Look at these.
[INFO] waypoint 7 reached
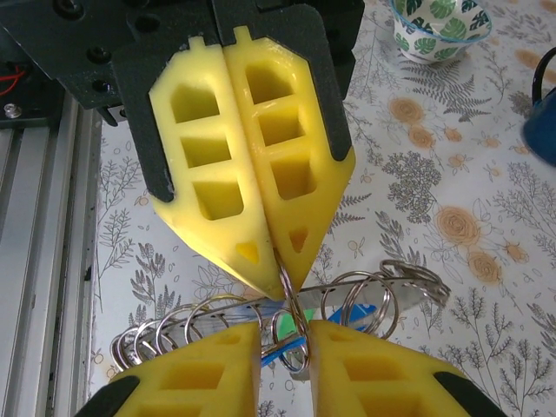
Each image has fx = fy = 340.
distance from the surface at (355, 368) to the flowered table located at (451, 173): 319 millimetres
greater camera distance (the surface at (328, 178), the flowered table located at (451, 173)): the flowered table located at (451, 173)
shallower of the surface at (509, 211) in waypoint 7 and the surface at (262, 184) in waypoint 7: the surface at (262, 184) in waypoint 7
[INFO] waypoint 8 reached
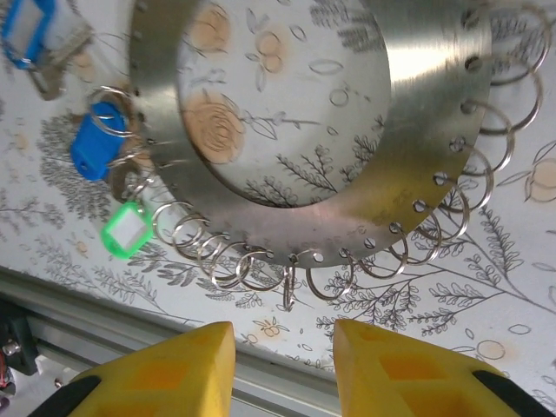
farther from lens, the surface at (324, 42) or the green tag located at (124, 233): the green tag located at (124, 233)
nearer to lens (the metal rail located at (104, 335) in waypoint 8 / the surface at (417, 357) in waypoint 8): the surface at (417, 357) in waypoint 8
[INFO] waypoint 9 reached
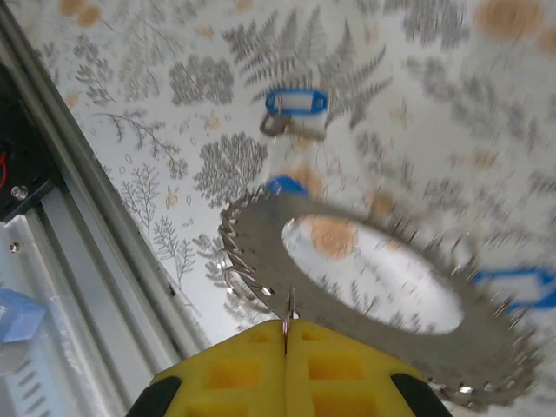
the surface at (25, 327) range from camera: 257 millimetres
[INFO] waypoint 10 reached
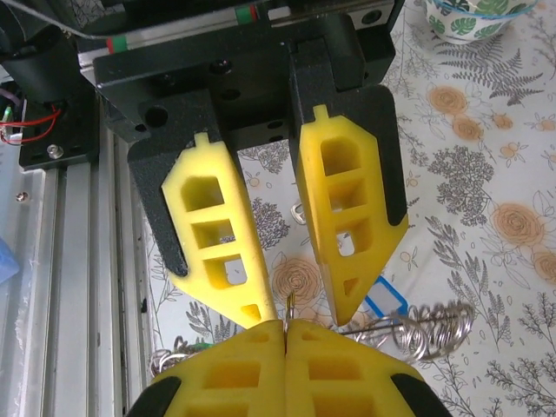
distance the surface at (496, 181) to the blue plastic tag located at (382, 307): 164 millimetres
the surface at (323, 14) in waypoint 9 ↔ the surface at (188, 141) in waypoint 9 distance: 154 millimetres
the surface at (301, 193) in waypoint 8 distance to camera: 137 millimetres
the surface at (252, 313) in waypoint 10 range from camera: 103 millimetres
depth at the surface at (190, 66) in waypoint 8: 137 millimetres
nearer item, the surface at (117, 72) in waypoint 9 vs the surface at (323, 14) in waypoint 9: the surface at (323, 14) in waypoint 9
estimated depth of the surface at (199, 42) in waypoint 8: 132 millimetres
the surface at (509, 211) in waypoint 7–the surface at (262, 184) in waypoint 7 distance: 330 millimetres
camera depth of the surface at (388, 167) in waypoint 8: 117 millimetres
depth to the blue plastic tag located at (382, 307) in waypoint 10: 254 millimetres
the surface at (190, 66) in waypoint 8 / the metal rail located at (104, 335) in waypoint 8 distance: 201 millimetres
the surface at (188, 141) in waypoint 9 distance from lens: 282 millimetres
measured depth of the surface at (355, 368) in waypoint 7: 71 millimetres
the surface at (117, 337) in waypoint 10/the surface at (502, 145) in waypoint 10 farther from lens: the surface at (502, 145) in waypoint 10
